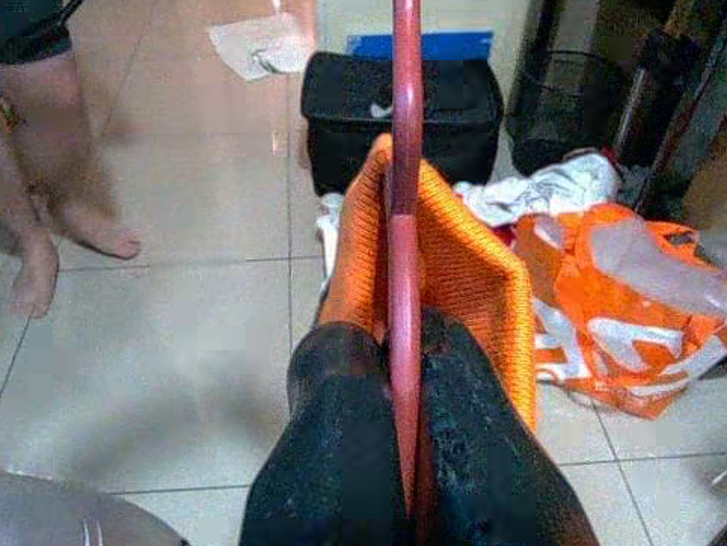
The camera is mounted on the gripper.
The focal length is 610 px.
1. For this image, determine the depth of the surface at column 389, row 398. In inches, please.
2.9
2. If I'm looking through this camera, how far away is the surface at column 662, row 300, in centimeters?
87.2
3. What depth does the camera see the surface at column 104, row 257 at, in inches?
56.0
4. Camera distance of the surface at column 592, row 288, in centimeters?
91.7
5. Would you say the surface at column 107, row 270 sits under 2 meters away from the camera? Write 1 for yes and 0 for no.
1
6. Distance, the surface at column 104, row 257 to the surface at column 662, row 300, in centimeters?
117.9
